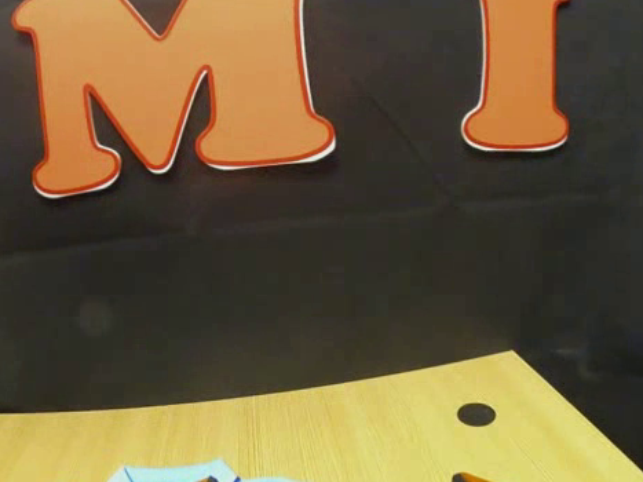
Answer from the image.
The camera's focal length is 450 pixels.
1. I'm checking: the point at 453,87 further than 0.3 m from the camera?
yes
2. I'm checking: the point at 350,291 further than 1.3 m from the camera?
no
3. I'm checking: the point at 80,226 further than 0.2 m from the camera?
yes
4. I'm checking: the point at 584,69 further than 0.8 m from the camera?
no
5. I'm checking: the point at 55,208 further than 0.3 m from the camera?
yes
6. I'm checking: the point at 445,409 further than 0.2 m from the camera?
yes
